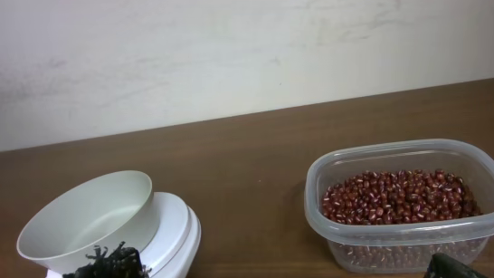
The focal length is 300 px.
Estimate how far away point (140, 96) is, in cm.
62.6
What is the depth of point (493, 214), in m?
0.204
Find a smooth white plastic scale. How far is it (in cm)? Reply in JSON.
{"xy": [167, 254], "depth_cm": 27.7}
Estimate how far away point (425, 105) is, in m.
0.513
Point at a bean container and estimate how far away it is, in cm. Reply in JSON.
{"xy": [393, 248], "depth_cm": 22.0}
